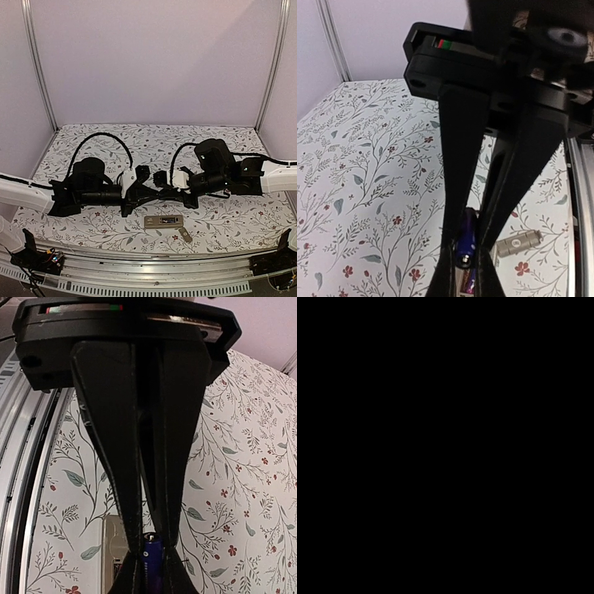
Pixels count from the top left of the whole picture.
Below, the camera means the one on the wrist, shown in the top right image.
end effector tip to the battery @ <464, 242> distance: 0.8 centimetres
